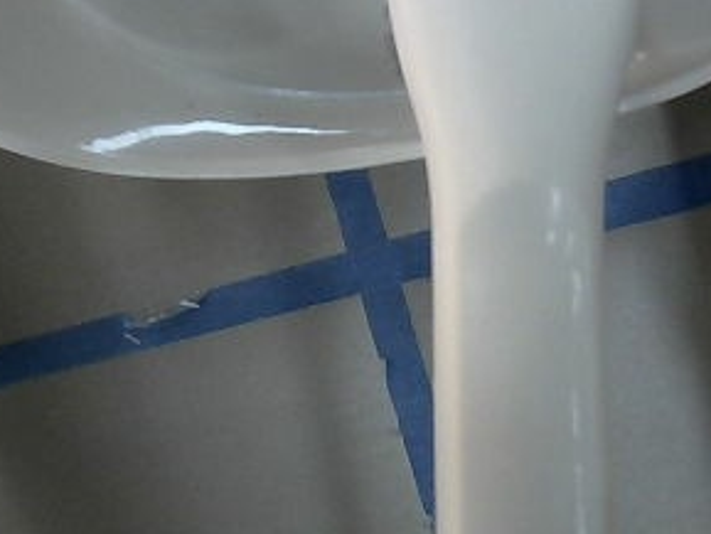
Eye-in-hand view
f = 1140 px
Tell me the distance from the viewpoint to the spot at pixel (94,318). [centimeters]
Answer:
27.7 centimeters
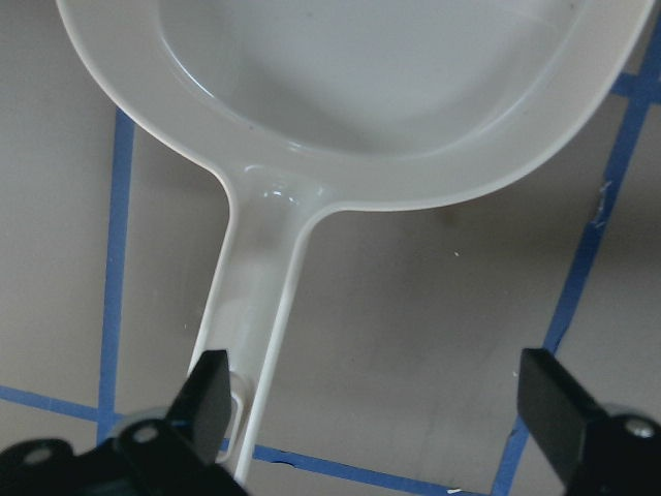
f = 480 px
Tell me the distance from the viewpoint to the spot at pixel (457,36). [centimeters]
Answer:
20.5 centimeters
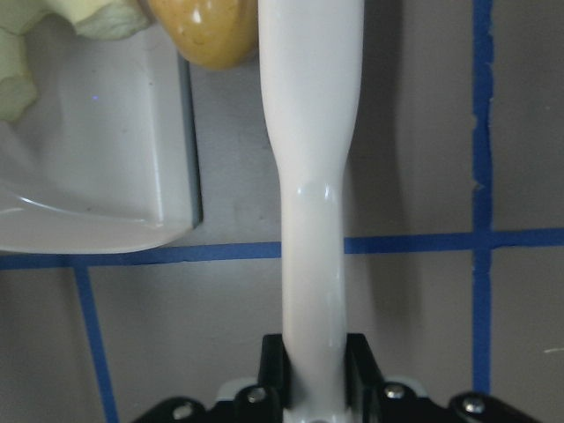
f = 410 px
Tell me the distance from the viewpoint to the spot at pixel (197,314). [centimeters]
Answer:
26.3 centimeters
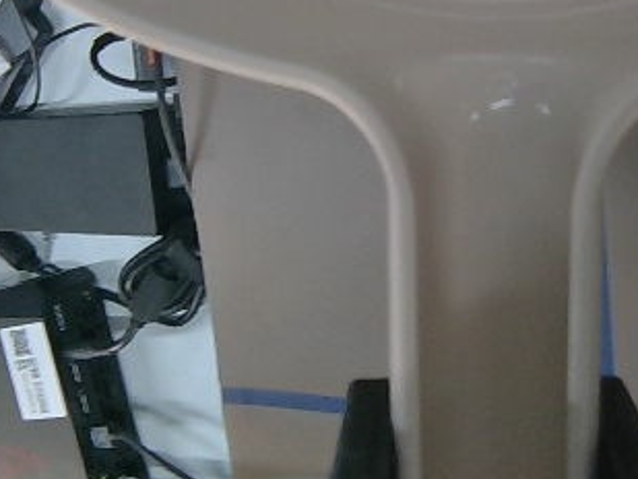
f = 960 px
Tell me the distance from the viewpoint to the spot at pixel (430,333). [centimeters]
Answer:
13.7 centimeters
